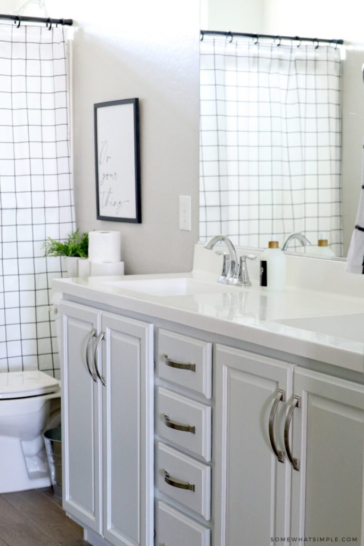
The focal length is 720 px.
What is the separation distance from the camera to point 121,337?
208 centimetres

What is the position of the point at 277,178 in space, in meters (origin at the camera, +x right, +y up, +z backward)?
(0.30, 0.30, -2.28)

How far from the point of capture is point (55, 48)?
3.38m

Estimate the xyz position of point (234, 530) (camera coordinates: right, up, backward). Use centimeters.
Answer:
(12, -59, -166)

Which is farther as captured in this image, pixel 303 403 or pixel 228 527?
pixel 228 527

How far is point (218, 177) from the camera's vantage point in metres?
2.53

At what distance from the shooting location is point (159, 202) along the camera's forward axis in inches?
113

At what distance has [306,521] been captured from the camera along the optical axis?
4.75 ft

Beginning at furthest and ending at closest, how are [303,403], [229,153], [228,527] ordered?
[229,153]
[228,527]
[303,403]

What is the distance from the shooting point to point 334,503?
137 centimetres

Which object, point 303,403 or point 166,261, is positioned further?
point 166,261

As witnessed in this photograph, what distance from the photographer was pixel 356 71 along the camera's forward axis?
193 cm

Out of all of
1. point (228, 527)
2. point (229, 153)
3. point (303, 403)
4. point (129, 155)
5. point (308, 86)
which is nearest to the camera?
point (303, 403)

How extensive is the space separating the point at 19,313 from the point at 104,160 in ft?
2.72

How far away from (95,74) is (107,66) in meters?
0.14

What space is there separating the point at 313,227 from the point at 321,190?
0.38 feet

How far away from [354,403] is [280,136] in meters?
1.14

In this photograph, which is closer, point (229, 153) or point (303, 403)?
point (303, 403)

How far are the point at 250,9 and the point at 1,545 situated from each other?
1.99 m

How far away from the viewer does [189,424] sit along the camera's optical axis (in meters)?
1.80

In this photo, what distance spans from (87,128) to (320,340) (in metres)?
2.29

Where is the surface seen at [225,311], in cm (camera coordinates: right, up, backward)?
(11, -9, -179)

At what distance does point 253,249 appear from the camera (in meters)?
2.39
